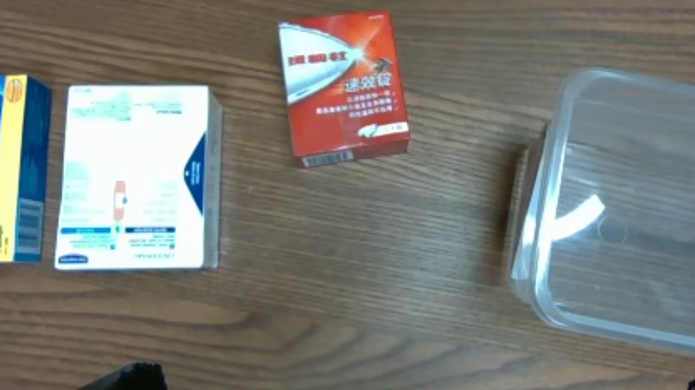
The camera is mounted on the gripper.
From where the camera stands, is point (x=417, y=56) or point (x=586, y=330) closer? point (x=586, y=330)
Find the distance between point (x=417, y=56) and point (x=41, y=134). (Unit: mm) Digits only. 241
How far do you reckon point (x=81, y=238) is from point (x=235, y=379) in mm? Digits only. 120
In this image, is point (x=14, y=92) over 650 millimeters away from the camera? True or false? false
